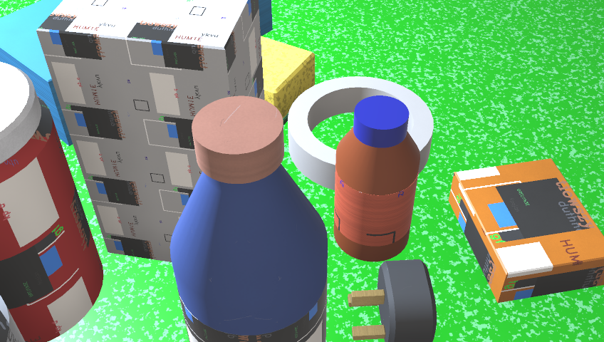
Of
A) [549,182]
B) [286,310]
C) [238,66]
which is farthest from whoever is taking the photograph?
[549,182]

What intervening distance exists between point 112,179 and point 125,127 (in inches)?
1.73

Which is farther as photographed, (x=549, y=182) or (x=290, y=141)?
(x=290, y=141)

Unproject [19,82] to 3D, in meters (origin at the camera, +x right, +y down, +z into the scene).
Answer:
(-0.134, -0.042, 0.323)

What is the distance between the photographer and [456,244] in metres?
0.434

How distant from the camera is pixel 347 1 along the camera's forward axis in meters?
0.657

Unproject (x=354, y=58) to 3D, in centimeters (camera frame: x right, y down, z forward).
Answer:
(4.5, -9.7, 58.6)

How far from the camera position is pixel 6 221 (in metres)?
0.316

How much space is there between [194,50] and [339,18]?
34.6 centimetres

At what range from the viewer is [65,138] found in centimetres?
50.2

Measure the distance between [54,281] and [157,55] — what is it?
13.4 centimetres

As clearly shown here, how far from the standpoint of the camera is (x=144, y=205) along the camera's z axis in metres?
0.392

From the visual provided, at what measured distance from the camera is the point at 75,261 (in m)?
0.367

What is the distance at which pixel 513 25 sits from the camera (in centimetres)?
62.2

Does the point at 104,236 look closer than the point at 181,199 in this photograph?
No

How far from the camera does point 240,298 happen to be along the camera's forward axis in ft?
0.788

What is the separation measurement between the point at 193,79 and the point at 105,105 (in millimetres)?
54
